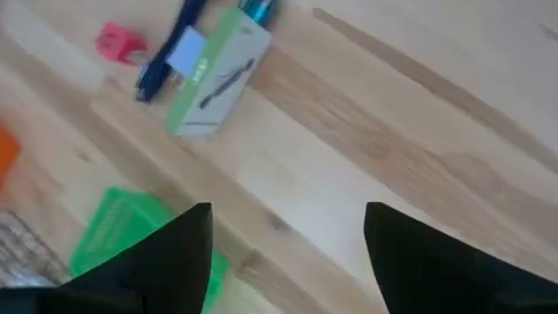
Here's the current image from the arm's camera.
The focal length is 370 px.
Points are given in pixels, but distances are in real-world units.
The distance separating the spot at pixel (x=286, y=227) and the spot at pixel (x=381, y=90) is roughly 16.1 cm.
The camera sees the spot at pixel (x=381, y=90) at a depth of 34.5 cm.
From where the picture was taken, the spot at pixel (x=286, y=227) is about 37.9 cm away.
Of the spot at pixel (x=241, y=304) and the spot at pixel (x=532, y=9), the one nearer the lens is the spot at pixel (x=532, y=9).
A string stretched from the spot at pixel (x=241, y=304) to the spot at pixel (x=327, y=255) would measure 11.1 cm.
